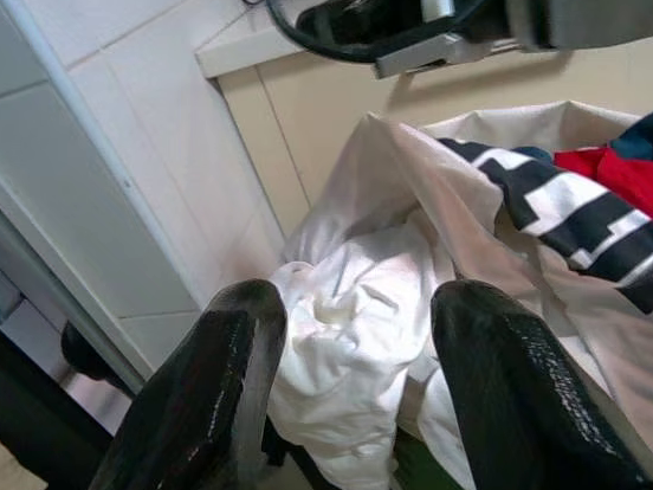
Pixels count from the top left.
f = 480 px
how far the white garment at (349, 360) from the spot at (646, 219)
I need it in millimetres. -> 238mm
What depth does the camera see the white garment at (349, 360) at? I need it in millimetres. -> 321mm
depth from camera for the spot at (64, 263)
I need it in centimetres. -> 53.6cm
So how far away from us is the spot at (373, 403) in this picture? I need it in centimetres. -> 33.0cm
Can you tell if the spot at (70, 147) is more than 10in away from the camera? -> Yes
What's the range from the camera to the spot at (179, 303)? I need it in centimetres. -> 56.1cm
